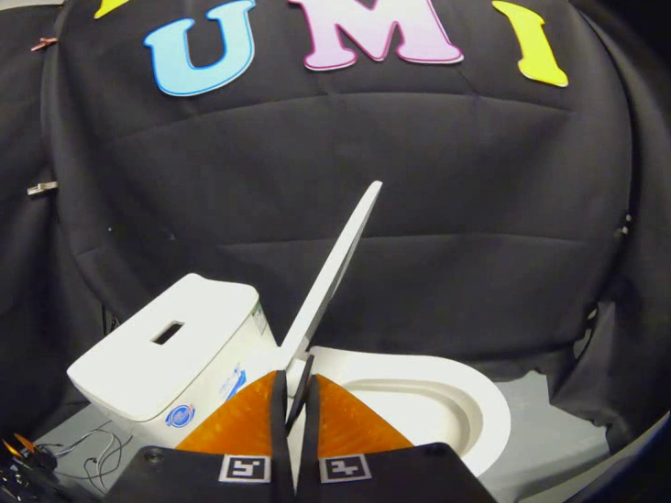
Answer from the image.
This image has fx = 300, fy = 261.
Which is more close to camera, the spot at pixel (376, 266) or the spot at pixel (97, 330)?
The spot at pixel (376, 266).
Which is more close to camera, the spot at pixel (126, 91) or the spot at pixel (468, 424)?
The spot at pixel (468, 424).
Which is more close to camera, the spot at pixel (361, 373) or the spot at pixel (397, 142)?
The spot at pixel (361, 373).
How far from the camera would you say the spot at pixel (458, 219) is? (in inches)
Around 25.9 inches.
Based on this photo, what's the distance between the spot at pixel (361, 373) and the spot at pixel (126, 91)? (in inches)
Around 41.2 inches.
